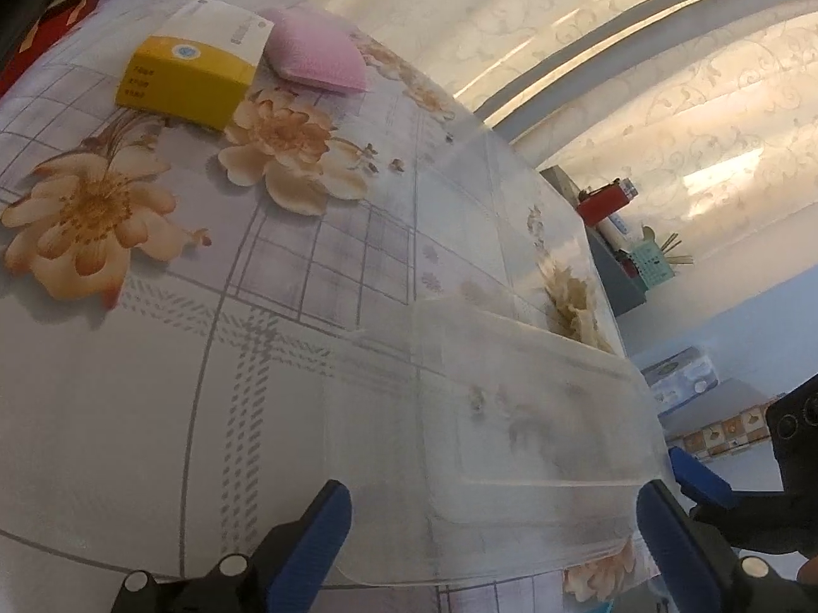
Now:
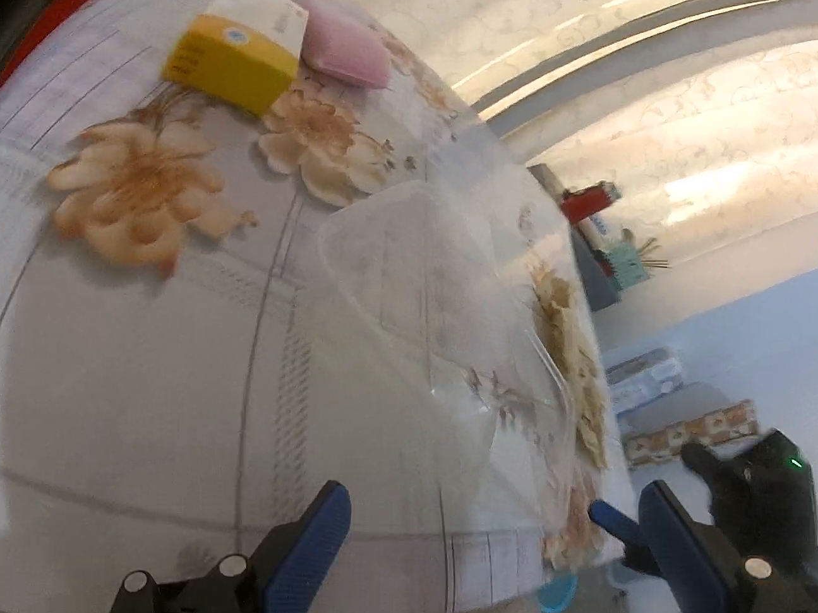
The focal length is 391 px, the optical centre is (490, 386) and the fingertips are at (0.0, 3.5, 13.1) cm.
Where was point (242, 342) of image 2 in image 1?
[189, 371]
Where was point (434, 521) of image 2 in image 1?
[425, 561]
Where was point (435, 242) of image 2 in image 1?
[426, 247]
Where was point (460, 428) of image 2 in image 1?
[458, 452]
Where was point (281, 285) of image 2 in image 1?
[236, 306]
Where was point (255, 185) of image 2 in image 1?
[212, 201]
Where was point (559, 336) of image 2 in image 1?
[577, 340]
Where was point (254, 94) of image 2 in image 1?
[210, 108]
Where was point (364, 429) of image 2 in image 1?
[335, 461]
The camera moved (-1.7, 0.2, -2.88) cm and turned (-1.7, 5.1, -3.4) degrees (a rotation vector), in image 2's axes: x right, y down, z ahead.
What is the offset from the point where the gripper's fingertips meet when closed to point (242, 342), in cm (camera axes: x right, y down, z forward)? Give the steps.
Same point in image 1: (189, 371)
Lens distortion: too large to triangulate
Depth by eye ≈ 11.8 cm
Right of the camera ≈ -8.8 cm
Down from the camera ≈ -1.6 cm
Offset = (right, down, depth) - fingertips = (-8.8, -1.6, 11.8) - (0.0, 3.5, 13.1) = (-8.8, -5.1, -1.3) cm
Would the fingertips close on that exact spot? no
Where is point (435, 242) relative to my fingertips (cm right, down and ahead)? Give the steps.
Same point in image 1: (426, 247)
Lens distortion: small
Corrected for the turn = (426, 247) rotated by (1.7, -5.1, 3.4) degrees = (398, 226)
Disparity in x = 398 - 435 = -37 px
Pixels from centre = 398 - 490 = -92 px
Depth = (focal length · move right - pixels from centre · move ahead) / disparity = (391 · (-1.7) - (-92) · (-2.88)) / (-37) = (-664.7 - 264.96) / (-37) = -929.66 / (-37) = 25.1 cm
Right of the camera ≈ -3.7 cm
Down from the camera ≈ -9.8 cm
Offset = (right, down, depth) - fingertips = (-3.7, -9.8, 25.1) - (0.0, 3.5, 13.1) = (-3.7, -13.3, 12.0) cm
Would the fingertips close on that exact spot? no
